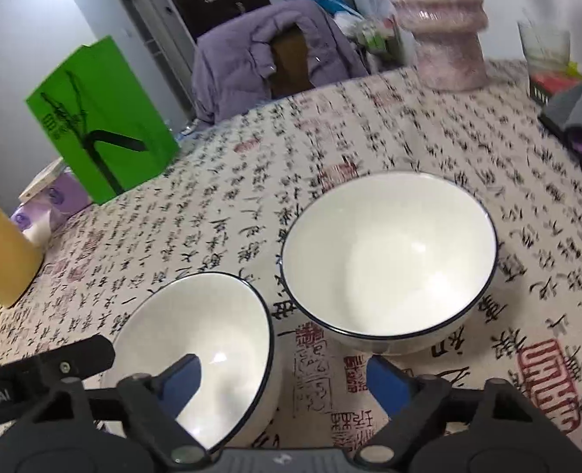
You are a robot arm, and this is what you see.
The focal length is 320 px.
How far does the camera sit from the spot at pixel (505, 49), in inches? around 25.4 in
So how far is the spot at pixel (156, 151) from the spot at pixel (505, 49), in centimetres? around 92.9 cm
